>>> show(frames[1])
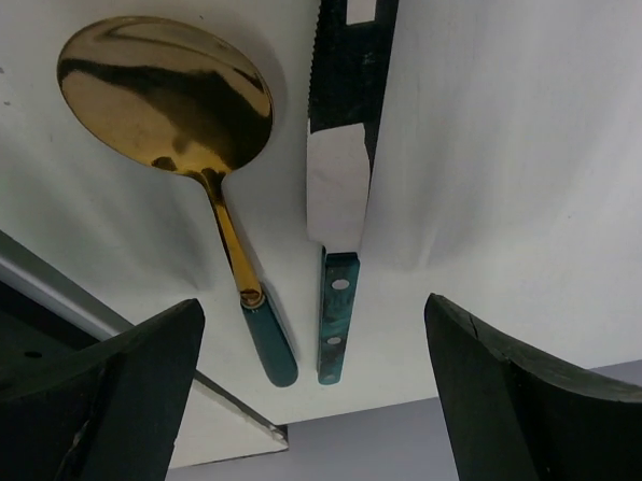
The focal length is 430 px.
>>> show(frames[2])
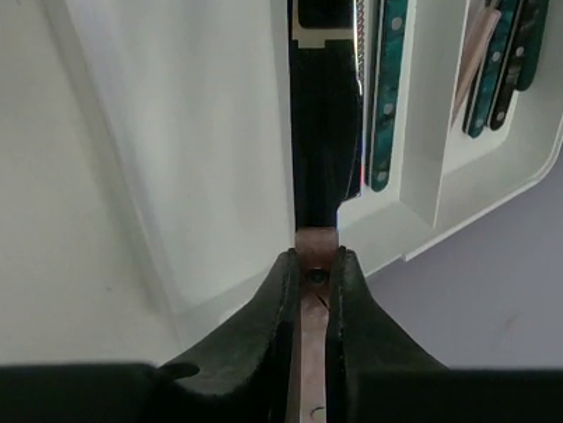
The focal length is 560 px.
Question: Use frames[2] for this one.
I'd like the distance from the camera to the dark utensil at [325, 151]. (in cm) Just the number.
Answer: 12.0

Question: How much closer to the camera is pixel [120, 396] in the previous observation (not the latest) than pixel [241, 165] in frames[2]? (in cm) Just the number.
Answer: 16.3

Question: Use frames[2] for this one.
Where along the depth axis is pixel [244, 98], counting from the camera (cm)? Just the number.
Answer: 23.2

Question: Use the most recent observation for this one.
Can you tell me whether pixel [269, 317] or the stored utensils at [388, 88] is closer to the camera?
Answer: pixel [269, 317]

